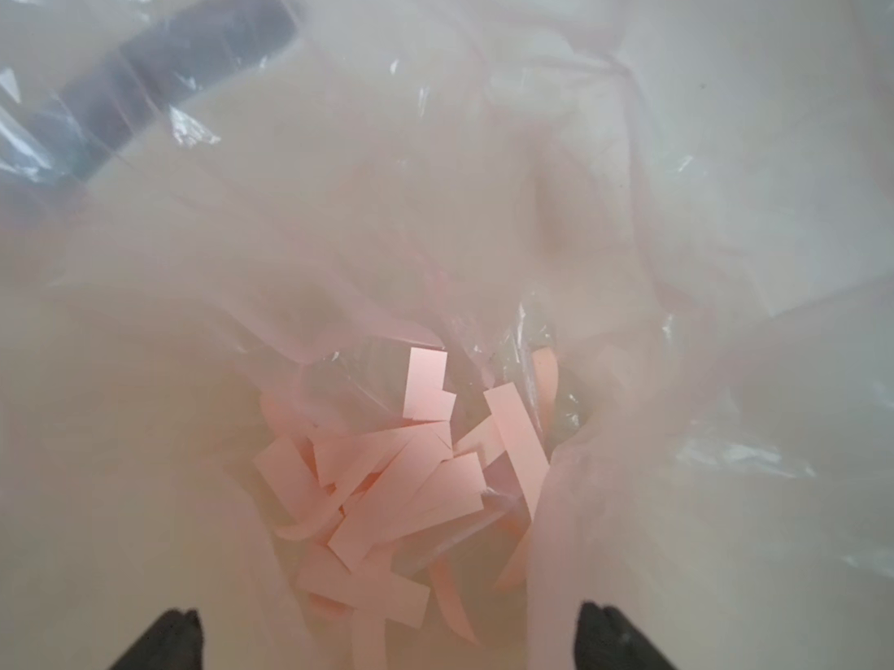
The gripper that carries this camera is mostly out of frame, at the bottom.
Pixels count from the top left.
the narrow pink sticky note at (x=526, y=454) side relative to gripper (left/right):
Right.
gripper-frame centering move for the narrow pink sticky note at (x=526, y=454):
7.0 cm to the right, 10.3 cm down.
